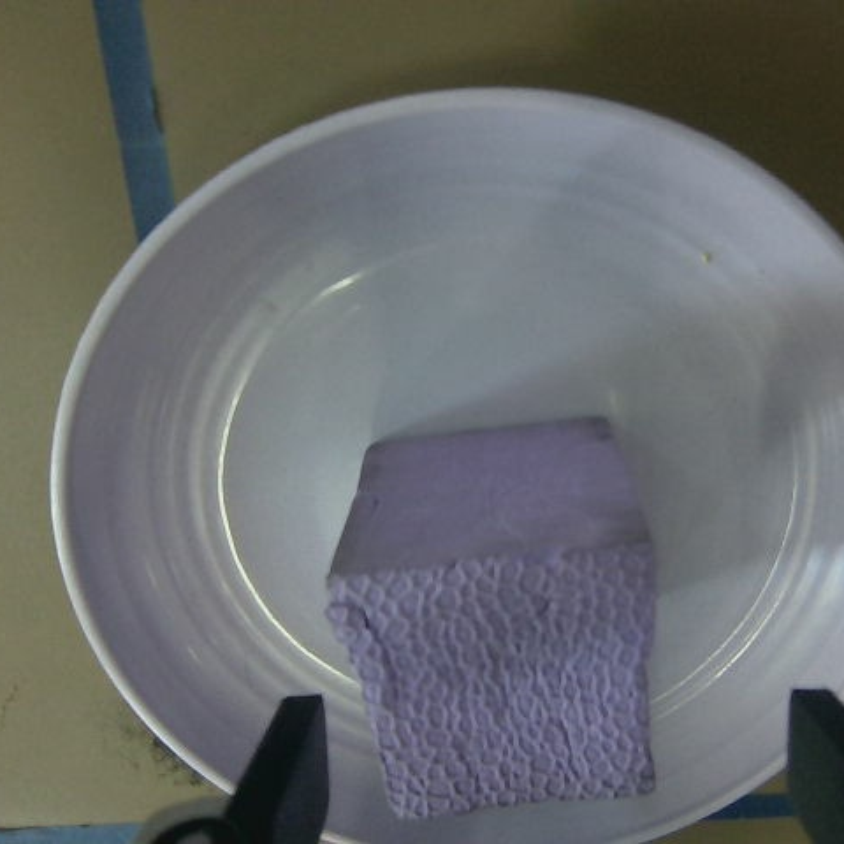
1. In this photo, with respect to the purple block at [502, 616], does the lavender plate at [148, 530] appear left or right?
A) left
B) right
A)
2. From what you can see, is the purple block at [502, 616] too wide to fit between fingers opened to 3 centimetres?
A) No
B) Yes
B)
